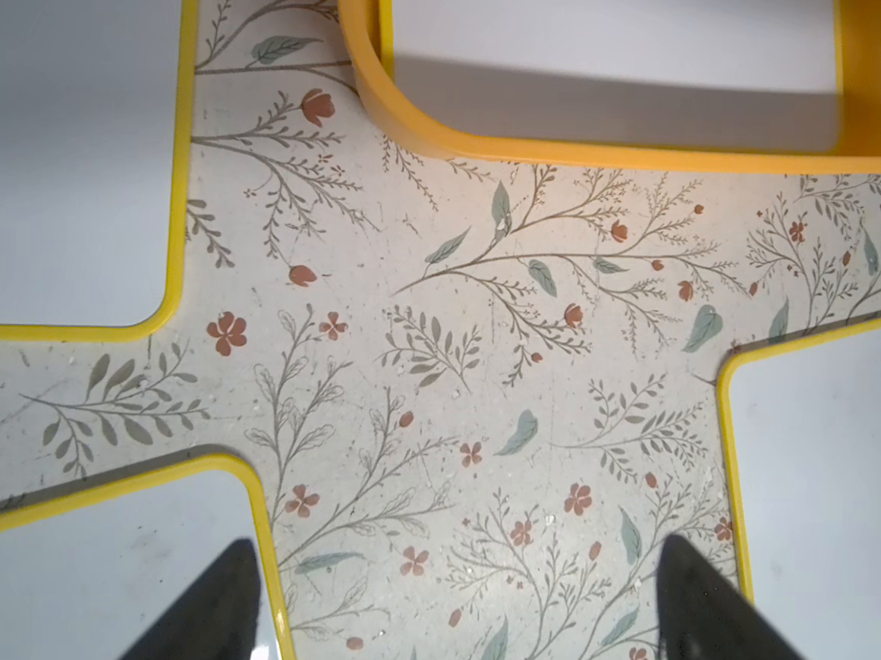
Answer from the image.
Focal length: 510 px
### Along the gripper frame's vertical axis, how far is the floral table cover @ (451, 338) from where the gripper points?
The gripper's vertical error to the floral table cover @ (451, 338), expressed in its own frame, is 2 inches down.

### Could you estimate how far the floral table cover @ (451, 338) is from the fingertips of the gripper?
The gap between the jaw tips and the floral table cover is about 6 inches.

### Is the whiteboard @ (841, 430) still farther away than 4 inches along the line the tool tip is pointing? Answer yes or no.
yes

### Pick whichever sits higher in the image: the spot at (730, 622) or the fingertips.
In the image, the fingertips appear higher than the spot at (730, 622).

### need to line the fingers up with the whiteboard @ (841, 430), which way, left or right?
From the hand's current position, the whiteboard @ (841, 430) is to the right.

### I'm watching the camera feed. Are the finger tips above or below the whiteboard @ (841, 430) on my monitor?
The finger tips appear below the whiteboard @ (841, 430) in the image.

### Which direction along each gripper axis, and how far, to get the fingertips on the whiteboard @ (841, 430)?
In the gripper frame, the offset from the fingertips to the whiteboard @ (841, 430) is 10 inches right, 6 inches down and 8 inches forward.

